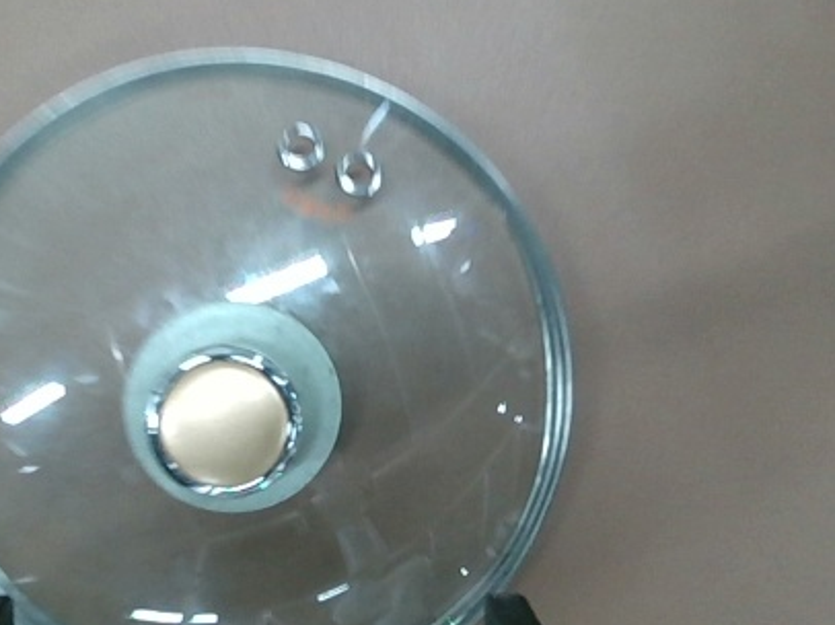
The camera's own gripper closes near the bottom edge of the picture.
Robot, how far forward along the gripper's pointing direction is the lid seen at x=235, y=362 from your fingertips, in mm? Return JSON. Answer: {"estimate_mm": 82}
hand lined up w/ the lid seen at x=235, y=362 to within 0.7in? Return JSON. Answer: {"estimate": false}
